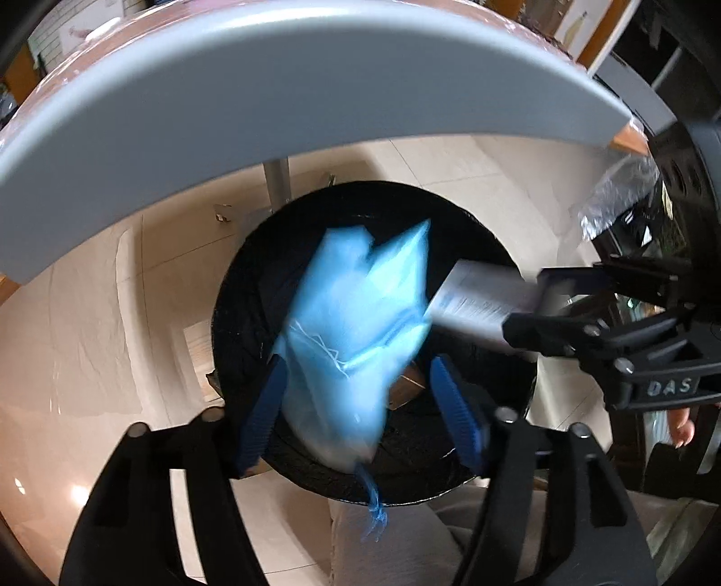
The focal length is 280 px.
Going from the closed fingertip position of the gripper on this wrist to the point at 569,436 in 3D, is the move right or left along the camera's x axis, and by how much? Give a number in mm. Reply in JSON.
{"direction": "right", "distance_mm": 65}

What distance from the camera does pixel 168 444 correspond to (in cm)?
6.4

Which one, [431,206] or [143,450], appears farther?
[431,206]

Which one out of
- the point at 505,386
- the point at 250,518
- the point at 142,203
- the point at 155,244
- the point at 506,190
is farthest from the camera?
the point at 506,190

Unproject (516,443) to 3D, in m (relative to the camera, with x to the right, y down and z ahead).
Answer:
(0.045, 0.042, 0.060)

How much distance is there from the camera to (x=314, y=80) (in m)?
0.04

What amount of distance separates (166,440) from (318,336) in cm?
7.8

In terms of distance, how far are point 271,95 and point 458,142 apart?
5.014 feet

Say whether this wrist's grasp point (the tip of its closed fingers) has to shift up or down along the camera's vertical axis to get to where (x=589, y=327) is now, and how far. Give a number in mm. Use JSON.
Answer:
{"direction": "up", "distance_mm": 21}

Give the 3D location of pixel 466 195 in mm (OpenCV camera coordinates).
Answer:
(487, -441, 1113)

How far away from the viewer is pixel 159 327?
29.60 inches

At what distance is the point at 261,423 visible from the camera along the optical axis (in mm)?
86

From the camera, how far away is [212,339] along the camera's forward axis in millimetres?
152

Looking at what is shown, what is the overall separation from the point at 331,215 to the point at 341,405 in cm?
15.2

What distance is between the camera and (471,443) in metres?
0.07

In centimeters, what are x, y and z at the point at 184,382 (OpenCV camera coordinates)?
(-54.3, 27.4, 71.5)

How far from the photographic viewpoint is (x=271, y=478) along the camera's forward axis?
674mm

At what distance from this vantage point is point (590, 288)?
5.20 inches

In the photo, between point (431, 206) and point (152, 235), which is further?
point (152, 235)

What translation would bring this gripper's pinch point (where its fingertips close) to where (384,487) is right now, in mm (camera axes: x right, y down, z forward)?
(17, 89, 15)

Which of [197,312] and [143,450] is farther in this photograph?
[197,312]

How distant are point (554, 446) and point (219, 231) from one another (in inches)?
40.61

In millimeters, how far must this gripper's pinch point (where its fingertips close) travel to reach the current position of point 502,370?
143

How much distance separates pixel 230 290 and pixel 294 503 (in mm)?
809

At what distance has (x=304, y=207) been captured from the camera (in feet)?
0.67

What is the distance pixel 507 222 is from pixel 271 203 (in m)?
1.00

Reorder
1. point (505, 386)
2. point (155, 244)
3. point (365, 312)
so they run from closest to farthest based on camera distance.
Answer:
point (365, 312) < point (505, 386) < point (155, 244)
